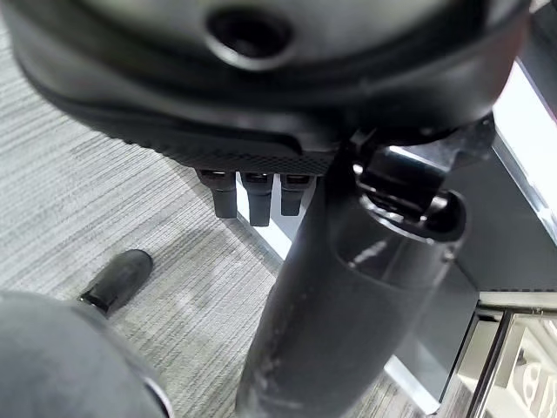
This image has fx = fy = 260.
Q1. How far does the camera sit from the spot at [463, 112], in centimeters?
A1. 5.5 centimeters

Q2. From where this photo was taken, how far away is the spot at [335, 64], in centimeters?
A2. 4.6 centimeters

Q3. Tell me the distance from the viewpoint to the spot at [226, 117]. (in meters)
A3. 0.055 meters

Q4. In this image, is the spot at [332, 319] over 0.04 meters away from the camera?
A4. yes

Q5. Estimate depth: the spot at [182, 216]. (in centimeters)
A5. 55.5 centimeters

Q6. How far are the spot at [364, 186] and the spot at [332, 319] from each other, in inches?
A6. 1.4 inches

